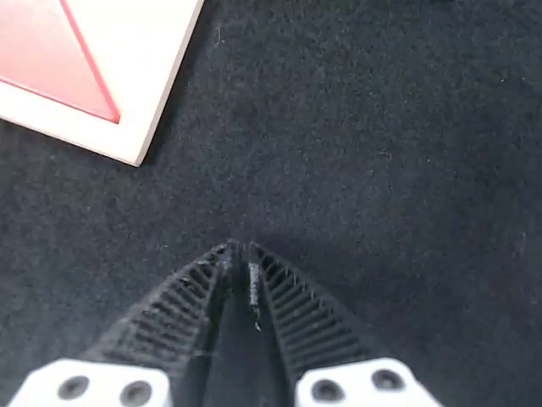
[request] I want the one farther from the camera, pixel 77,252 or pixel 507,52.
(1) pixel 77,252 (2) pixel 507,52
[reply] 2
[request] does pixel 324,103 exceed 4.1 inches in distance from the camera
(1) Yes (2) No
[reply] 1
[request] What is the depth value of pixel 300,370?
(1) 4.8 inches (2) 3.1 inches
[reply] 2
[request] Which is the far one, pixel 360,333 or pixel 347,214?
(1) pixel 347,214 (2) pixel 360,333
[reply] 1
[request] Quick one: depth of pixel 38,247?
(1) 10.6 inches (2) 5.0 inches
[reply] 2
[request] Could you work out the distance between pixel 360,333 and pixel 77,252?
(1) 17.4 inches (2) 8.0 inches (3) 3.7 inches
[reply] 3
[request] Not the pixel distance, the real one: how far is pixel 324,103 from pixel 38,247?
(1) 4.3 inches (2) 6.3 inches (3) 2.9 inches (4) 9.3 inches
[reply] 1
